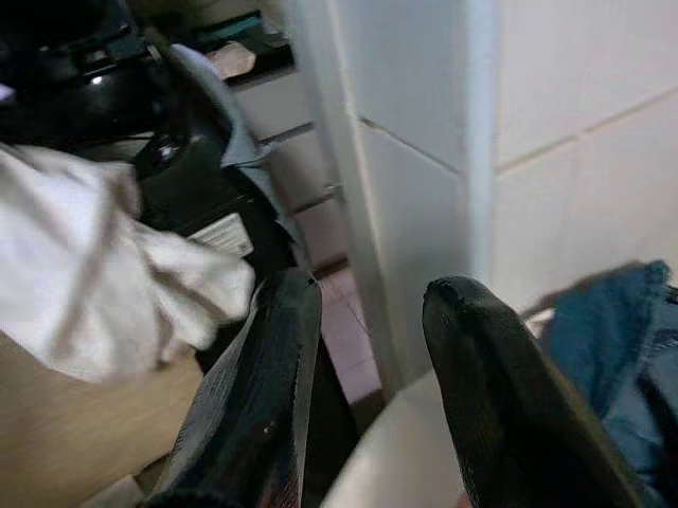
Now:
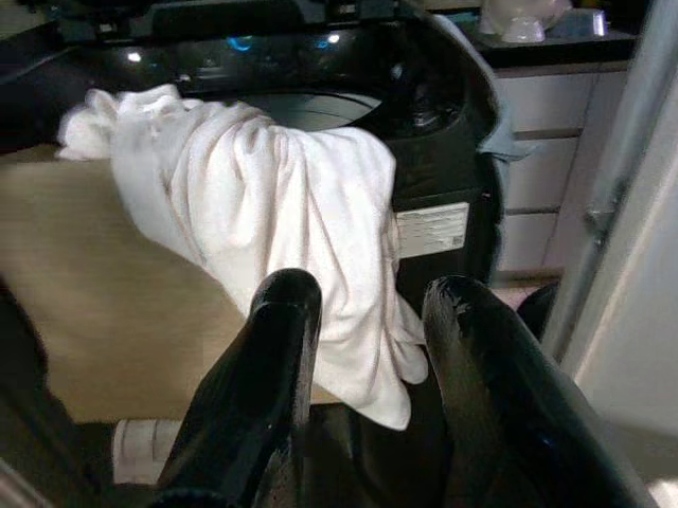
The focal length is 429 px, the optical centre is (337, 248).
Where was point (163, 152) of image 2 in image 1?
out of view
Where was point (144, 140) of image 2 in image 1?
out of view
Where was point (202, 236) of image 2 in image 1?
out of view
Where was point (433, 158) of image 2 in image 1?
[185, 185]
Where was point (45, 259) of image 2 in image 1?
out of view
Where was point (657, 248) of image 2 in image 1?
[377, 203]
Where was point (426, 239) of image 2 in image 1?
[219, 255]
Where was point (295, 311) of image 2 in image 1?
on the gripper
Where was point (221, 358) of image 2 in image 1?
on the gripper
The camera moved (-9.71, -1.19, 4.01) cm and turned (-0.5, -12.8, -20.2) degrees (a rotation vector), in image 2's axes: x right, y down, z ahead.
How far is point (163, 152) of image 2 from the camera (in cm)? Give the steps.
In image 1: out of view, so can't triangulate
Estimated depth ≈ 31.0 cm
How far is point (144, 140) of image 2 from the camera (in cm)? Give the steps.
In image 1: out of view, so can't triangulate
Estimated depth ≈ 31.5 cm
